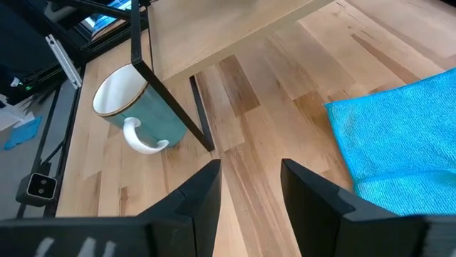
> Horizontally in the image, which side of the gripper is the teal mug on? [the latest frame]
Left.
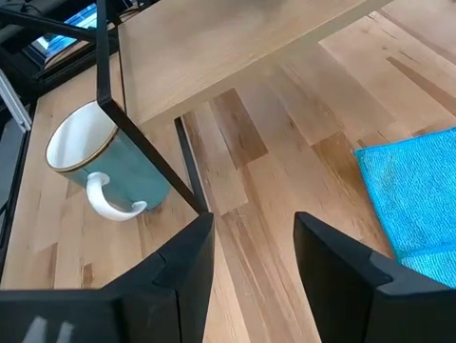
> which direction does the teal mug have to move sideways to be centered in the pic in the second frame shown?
Right.
